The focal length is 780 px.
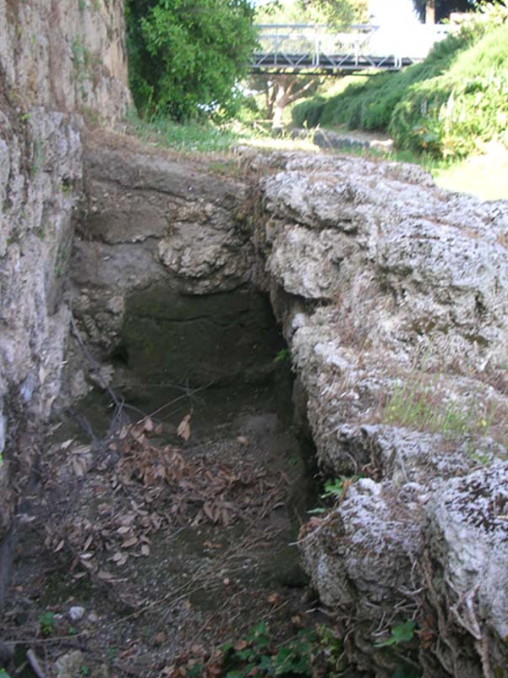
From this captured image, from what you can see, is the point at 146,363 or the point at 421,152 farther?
the point at 421,152

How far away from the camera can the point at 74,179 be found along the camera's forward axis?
6.00 m

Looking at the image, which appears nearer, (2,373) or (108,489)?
(2,373)

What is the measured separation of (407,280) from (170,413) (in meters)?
2.84

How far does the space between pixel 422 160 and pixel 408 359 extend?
25.0 ft

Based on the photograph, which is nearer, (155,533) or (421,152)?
(155,533)

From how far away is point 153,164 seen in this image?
21.1ft

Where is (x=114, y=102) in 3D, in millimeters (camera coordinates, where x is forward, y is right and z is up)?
(8367, -1520, 2575)

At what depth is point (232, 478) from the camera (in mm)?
5640

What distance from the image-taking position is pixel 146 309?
6335mm

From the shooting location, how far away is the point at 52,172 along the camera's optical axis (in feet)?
17.1

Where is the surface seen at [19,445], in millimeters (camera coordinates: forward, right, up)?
(4421, -1332, -608)

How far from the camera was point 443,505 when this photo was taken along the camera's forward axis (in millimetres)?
2040

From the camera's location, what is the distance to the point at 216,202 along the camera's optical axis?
6311mm

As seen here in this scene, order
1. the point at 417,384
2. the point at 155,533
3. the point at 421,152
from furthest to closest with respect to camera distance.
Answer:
the point at 421,152 > the point at 155,533 > the point at 417,384

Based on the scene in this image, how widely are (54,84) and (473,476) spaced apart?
189 inches

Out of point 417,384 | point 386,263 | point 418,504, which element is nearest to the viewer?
point 418,504

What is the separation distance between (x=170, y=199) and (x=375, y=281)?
8.33 feet

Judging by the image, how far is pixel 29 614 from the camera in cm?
442

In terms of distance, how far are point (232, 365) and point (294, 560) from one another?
2.34 m

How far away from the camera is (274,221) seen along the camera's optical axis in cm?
528

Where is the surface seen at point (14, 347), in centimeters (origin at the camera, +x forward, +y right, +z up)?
(428, -132, -4)

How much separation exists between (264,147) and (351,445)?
17.3 ft
